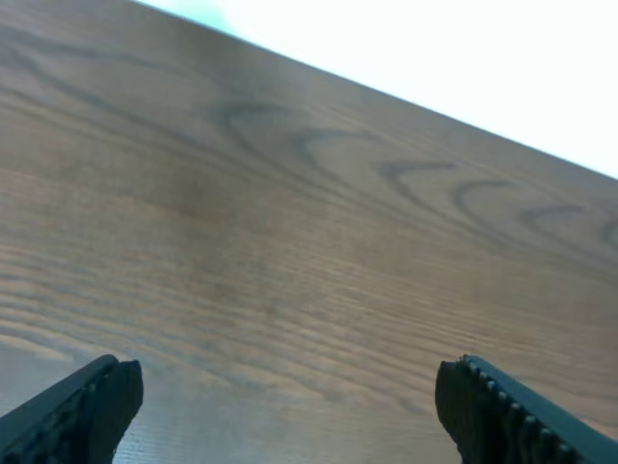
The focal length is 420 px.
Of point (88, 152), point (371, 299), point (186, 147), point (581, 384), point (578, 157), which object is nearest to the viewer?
point (88, 152)

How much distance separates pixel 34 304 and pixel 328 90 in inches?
14.24

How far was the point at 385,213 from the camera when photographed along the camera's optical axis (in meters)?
0.465

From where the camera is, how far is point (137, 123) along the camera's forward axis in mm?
392

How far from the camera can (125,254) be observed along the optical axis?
36.0cm

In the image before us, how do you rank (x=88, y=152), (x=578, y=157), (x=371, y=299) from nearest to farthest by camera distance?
(x=88, y=152), (x=371, y=299), (x=578, y=157)

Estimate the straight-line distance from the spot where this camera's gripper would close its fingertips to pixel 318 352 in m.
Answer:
0.316

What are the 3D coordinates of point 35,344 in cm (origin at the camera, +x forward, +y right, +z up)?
(32.0, -21.7, -8.9)

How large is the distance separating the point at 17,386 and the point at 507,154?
1.914 ft

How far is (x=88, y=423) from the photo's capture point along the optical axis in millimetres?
77

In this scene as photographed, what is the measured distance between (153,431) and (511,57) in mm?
484

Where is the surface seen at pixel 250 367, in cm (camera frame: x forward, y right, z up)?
(37.5, -5.3, -12.2)

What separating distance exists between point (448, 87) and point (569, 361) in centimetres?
35.3

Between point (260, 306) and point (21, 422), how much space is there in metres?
0.332

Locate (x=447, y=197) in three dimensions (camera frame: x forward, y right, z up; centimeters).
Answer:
(50.1, 16.3, 4.0)

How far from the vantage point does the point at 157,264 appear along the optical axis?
368 mm

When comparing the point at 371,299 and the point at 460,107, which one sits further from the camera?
the point at 460,107

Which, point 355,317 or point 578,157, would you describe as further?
point 578,157

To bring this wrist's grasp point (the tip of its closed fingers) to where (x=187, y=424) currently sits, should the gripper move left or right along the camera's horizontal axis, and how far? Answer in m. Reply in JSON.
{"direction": "left", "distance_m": 0.097}

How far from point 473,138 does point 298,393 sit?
0.377 meters

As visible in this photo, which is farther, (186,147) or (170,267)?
(186,147)

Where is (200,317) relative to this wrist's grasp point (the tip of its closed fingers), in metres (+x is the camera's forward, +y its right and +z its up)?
(0.274, -0.092, -0.043)

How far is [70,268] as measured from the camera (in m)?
0.342

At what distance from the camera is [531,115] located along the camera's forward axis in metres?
0.513

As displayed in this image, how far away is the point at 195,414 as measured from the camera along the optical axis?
349mm

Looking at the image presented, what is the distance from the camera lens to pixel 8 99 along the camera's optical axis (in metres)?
0.357

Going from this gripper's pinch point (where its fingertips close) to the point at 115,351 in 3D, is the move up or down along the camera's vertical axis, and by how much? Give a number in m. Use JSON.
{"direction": "down", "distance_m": 0.065}
